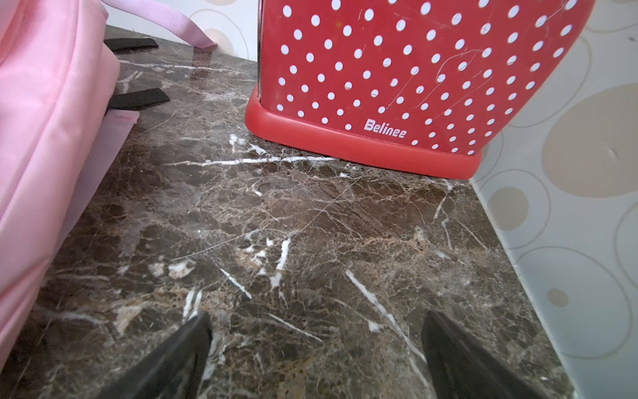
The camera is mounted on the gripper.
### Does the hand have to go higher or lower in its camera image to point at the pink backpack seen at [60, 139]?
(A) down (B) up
(B)

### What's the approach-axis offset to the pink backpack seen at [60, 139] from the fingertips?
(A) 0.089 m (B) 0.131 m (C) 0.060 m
(C)

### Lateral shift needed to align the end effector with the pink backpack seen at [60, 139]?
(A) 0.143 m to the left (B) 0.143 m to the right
(A)

